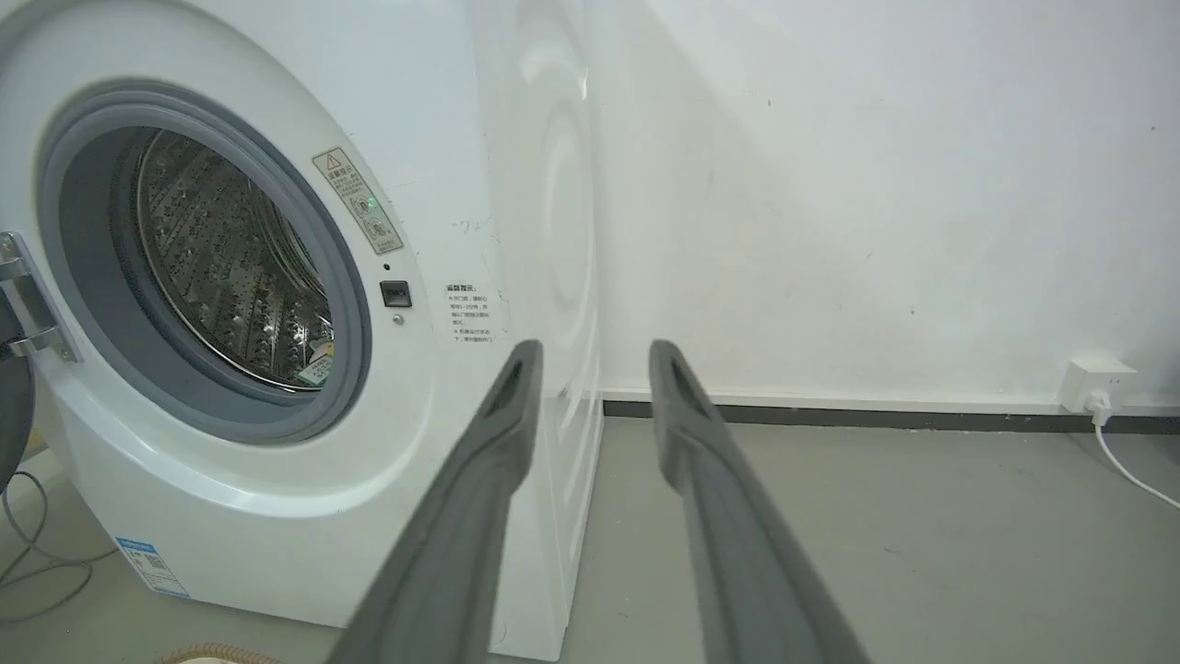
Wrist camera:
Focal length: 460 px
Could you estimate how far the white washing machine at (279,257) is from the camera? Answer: 0.730 m
